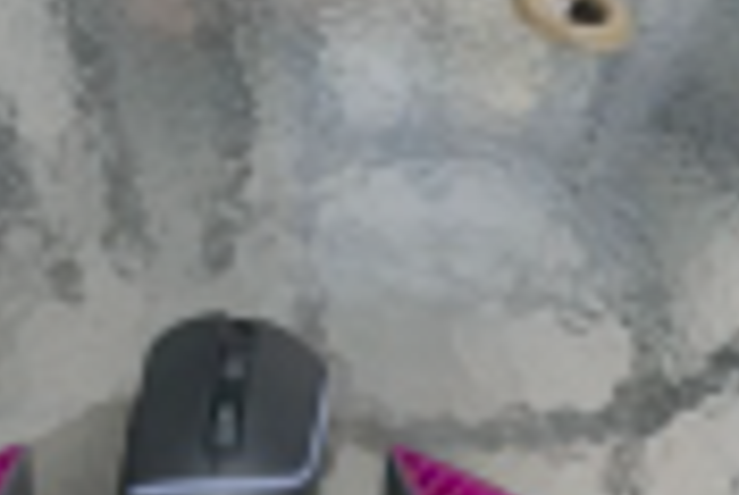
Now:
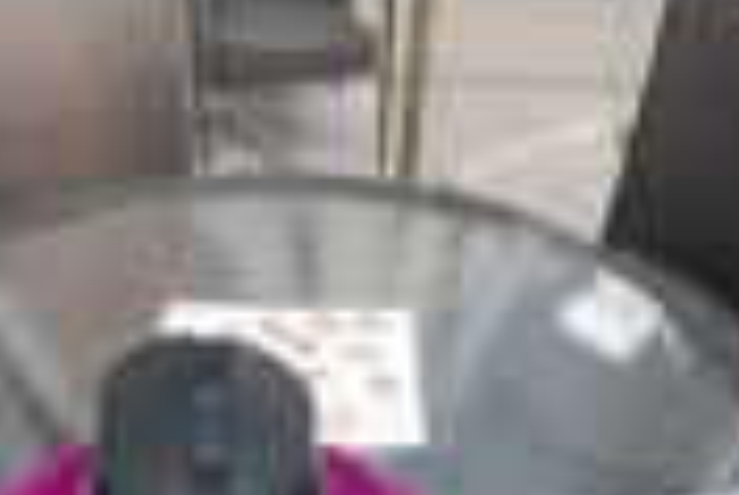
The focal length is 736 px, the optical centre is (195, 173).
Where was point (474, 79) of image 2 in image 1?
out of view
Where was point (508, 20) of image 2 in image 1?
out of view
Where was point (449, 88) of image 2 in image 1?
out of view
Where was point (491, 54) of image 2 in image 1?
out of view
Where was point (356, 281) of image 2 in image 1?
out of view
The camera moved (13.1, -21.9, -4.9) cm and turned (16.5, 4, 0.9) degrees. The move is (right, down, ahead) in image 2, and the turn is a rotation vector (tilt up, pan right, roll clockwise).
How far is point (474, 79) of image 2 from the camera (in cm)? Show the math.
Same point in image 1: out of view, so can't triangulate
Depth ≈ 289.7 cm
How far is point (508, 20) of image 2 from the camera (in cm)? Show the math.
Same point in image 1: out of view, so can't triangulate
Depth ≈ 279.2 cm
